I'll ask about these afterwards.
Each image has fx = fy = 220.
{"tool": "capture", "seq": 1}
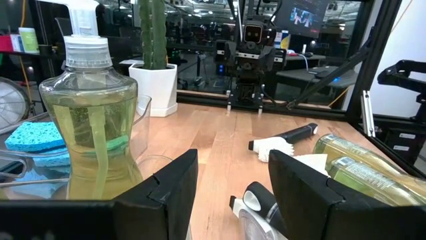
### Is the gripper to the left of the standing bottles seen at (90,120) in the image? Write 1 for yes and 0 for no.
0

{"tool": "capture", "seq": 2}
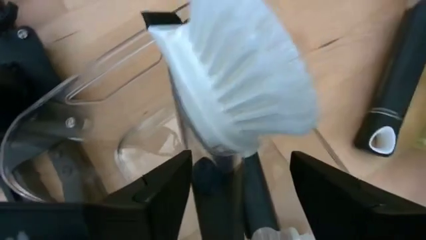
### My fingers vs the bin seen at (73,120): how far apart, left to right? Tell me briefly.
Probably 16.2 centimeters left.

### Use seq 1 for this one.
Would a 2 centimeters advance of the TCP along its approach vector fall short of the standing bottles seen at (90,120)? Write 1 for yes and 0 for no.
1

